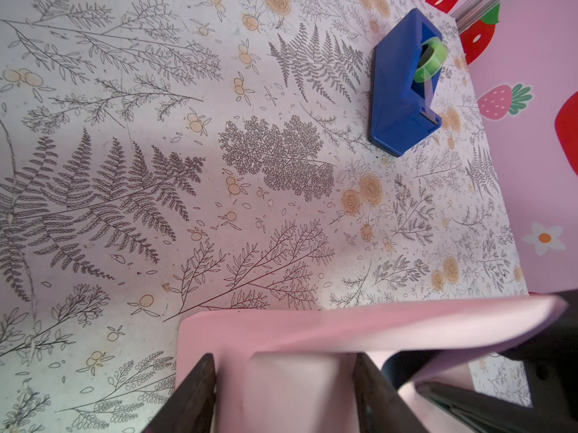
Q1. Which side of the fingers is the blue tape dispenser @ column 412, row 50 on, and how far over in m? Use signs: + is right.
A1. 0.158

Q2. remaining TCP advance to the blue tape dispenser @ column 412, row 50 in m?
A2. 0.289

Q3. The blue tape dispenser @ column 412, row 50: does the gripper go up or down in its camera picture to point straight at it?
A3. up

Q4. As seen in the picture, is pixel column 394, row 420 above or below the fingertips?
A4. below

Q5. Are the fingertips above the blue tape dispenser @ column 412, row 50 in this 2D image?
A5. no

